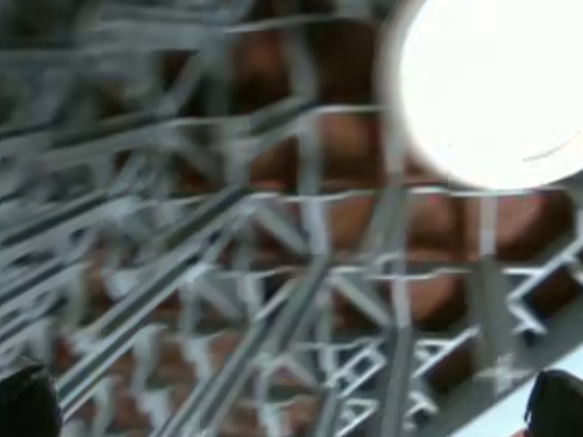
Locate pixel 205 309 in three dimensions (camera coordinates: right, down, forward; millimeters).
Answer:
(-47, 49, 275)

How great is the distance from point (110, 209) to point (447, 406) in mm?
198

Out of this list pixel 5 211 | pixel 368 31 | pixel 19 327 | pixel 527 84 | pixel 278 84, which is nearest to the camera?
pixel 527 84

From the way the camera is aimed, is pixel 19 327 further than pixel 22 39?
Yes

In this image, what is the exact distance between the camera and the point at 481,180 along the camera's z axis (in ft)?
0.400

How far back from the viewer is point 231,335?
270mm

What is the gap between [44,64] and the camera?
0.250 meters

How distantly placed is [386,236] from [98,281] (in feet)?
0.570

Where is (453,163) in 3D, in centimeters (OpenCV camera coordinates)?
(4.0, -1.3, 12.2)

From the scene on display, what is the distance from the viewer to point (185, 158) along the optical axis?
24.5cm

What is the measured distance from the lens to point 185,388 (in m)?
0.297

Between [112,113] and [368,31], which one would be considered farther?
[112,113]

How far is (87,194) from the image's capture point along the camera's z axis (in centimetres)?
26.7

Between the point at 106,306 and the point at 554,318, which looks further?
the point at 106,306

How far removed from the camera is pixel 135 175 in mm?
256

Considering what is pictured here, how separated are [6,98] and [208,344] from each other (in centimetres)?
17.2

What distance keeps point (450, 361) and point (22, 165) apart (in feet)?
0.812

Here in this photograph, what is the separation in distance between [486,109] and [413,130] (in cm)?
1.7

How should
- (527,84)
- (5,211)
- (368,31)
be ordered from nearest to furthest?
(527,84) < (368,31) < (5,211)

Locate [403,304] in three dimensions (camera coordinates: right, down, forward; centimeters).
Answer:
(5.3, 4.1, 23.9)

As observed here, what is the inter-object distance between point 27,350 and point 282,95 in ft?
0.782

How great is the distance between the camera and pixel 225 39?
22.3cm

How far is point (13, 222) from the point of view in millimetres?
289
